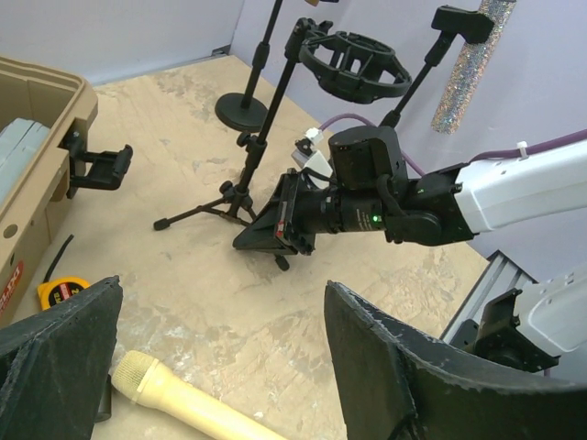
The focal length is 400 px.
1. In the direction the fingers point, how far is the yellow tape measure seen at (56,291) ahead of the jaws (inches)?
6.2
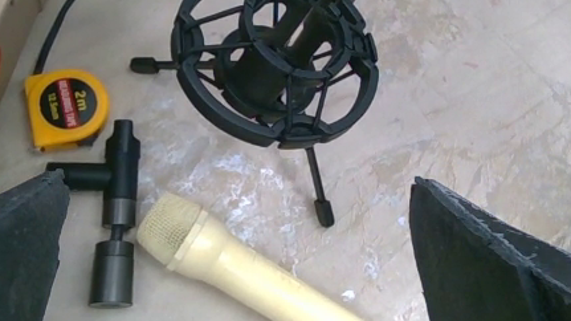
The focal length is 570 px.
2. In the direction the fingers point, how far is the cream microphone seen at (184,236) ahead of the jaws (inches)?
3.8
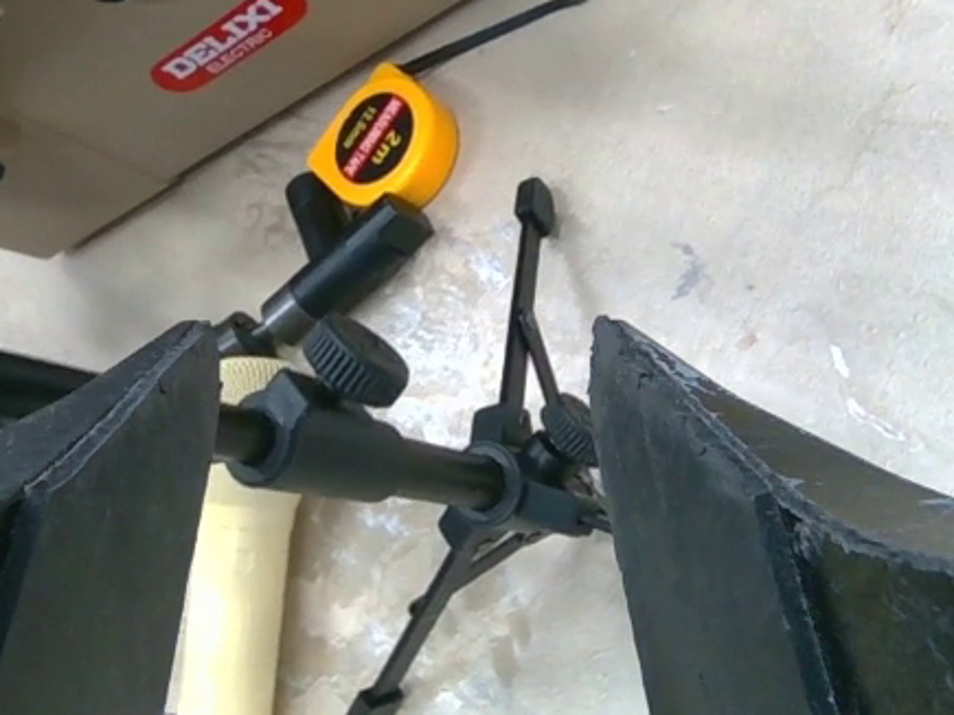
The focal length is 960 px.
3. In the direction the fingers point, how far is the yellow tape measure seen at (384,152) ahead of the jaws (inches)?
7.8
